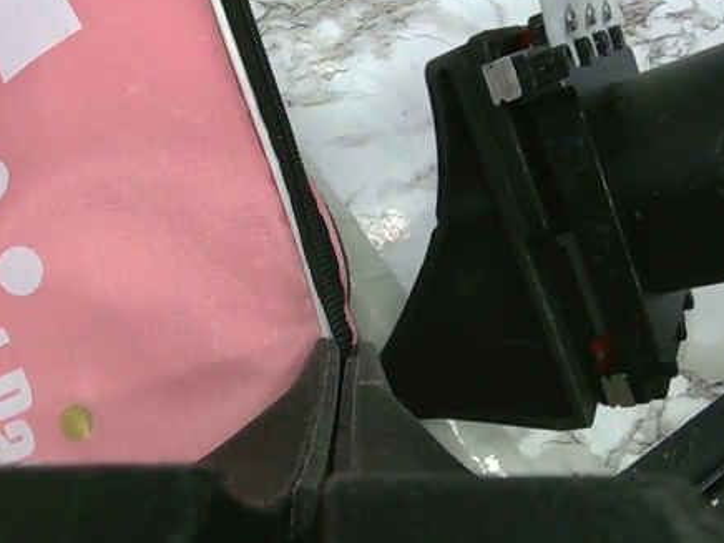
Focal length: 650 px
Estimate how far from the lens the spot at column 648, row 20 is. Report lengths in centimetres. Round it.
It's roughly 37 cm from the lens.
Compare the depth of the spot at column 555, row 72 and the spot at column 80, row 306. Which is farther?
The spot at column 80, row 306 is more distant.
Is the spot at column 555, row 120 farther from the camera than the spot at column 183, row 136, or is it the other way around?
The spot at column 183, row 136 sits farther back.
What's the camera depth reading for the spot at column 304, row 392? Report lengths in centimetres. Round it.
That's 11 cm.
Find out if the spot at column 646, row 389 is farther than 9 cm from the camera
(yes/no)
Yes
